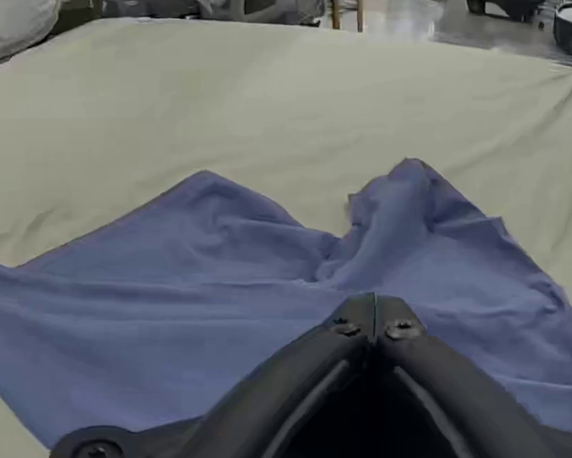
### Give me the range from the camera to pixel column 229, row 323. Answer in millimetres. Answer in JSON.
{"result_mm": 318}

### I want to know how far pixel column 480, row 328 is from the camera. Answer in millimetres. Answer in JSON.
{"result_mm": 273}

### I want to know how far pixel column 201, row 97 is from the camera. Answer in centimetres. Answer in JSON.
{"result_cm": 64.1}

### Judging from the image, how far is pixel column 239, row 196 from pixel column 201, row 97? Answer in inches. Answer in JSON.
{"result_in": 11.8}

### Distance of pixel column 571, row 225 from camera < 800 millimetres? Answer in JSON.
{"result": true}

